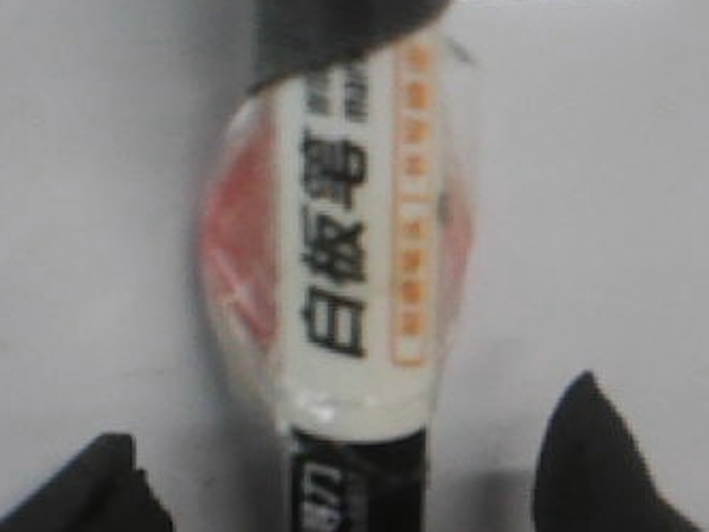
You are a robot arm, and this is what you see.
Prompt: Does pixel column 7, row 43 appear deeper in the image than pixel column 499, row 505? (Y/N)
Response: N

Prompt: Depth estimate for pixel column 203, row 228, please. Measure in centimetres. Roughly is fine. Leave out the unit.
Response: 12

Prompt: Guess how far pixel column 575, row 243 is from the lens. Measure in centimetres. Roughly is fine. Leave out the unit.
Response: 13

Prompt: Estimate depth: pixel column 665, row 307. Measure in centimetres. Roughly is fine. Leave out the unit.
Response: 14

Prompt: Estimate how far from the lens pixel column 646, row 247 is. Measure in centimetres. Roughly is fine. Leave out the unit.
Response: 14

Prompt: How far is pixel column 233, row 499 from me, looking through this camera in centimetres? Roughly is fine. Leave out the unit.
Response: 14

